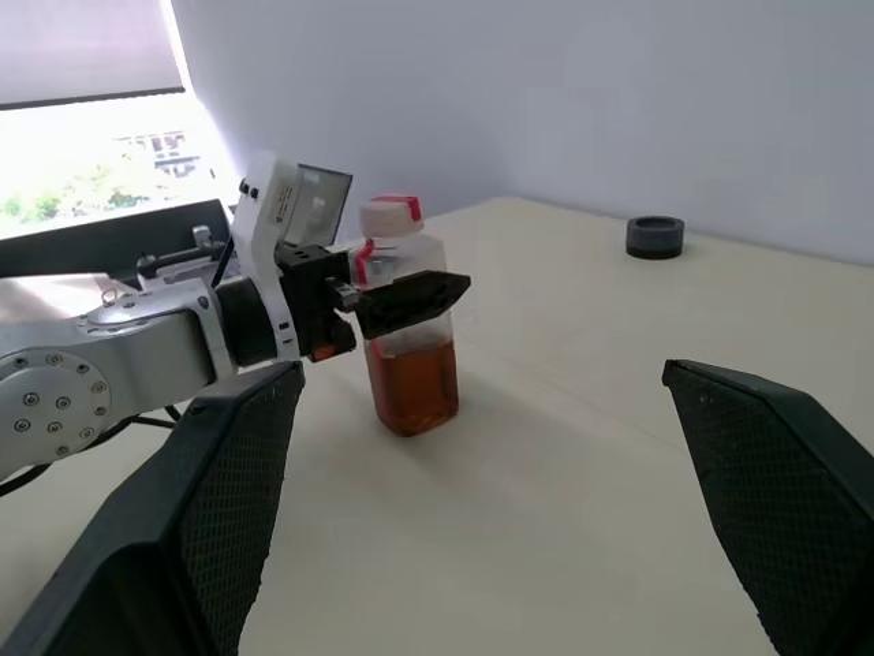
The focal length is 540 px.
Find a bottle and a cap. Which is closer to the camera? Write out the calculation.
Bottle: pixel (411, 362), depth ≈ 34.5 cm
Cap: pixel (389, 215), depth ≈ 29.9 cm
Comparison: 29.9 < 34.5
Closer: cap
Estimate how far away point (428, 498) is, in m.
0.33
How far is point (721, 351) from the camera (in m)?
0.42
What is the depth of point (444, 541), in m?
0.29
